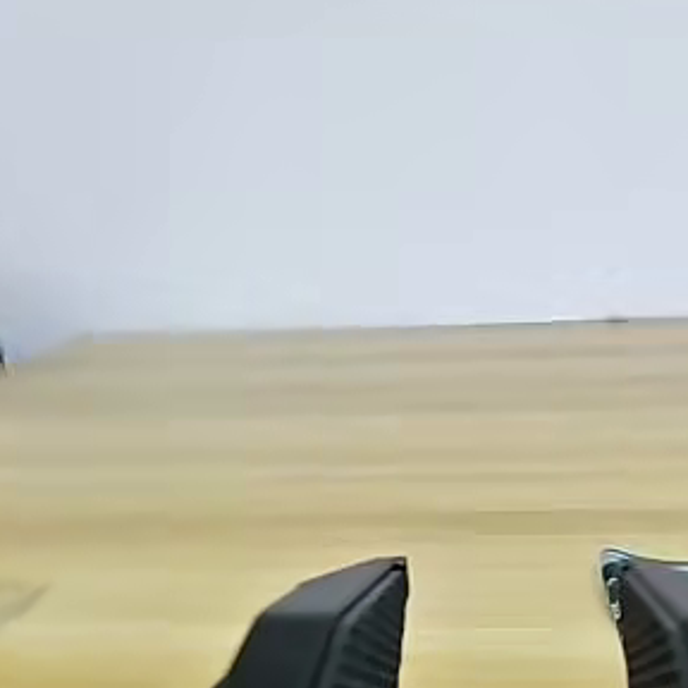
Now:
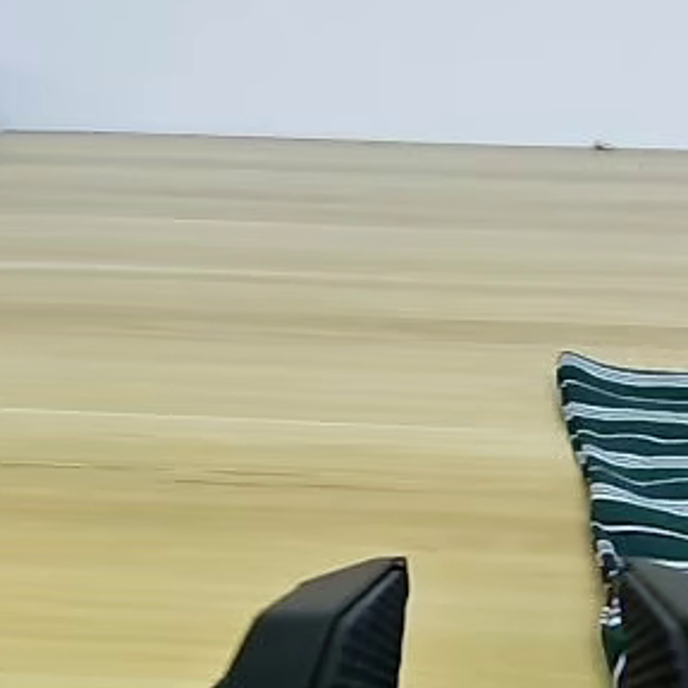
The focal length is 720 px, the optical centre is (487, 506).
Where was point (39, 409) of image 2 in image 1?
[133, 627]
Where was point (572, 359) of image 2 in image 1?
[615, 556]
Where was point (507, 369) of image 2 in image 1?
[548, 562]
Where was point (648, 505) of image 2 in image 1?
out of view
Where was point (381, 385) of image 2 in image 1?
[437, 587]
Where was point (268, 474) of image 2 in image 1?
hidden
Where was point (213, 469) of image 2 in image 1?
hidden
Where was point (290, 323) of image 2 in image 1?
[351, 524]
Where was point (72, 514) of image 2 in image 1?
out of view
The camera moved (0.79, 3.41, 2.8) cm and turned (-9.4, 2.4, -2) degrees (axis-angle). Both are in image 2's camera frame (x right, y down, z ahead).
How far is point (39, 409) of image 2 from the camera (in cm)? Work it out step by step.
Same point in image 1: (133, 627)
Lens distortion: small
With the camera's turn undone = (133, 627) rotated by (9.4, -2.4, 2) degrees = (97, 496)
Parallax in y = 496 - 409 = 87 px
Pixels from centre = 496 - 506 = -10 px
Depth = (focal length * move down - pixels from centre * move ahead) / parallax = (720 * 3.41 - (-10) * 2.8) / 87 = (2455.2 - (-28)) / 87 = 2483.2 / 87 = 28.5 cm
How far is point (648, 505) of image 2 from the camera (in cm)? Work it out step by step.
Same point in image 1: out of view, so can't triangulate
Estimated depth: about 24.7 cm
